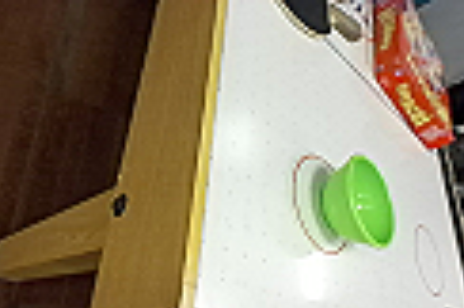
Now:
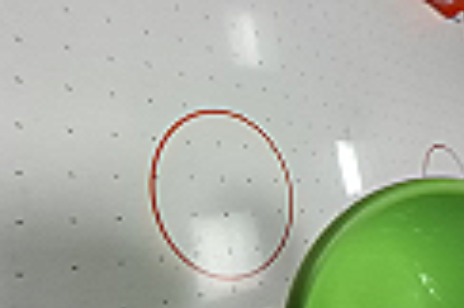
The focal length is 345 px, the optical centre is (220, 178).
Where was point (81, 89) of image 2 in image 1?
[261, 119]
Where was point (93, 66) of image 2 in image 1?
[265, 110]
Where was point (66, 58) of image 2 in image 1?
[256, 103]
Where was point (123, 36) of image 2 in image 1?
[277, 100]
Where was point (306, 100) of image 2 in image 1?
hidden
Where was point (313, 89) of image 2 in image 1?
hidden
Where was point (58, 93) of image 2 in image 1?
[253, 118]
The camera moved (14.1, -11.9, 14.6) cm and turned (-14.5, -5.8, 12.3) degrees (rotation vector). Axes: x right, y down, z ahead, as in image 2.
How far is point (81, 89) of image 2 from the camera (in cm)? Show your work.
In image 1: (261, 119)
Lens distortion: small
Without the rotation = (261, 119) rotated by (14.5, 5.8, -12.3) degrees = (277, 9)
Parallax in x = 277 − 81 = 196 px
Pixels from centre = 277 − 220 = 57 px
Depth = (focal length × move right − pixels from centre × move ahead) / parallax = (345 × 14.1 − 57 × 14.6) / 196 = (4864.5 − 832.2) / 196 = 4032.3 / 196 = 20.6 cm
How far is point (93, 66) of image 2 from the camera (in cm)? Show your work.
In image 1: (265, 110)
Lens distortion: small
Without the rotation = (265, 110) rotated by (14.5, 5.8, -12.3) degrees = (279, -3)
Parallax in x = 279 − 93 = 186 px
Pixels from centre = 279 − 220 = 59 px
Depth = (focal length × move right − pixels from centre × move ahead) / parallax = (345 × 14.1 − 59 × 14.6) / 186 = (4864.5 − 861.4) / 186 = 4003.1 / 186 = 21.5 cm
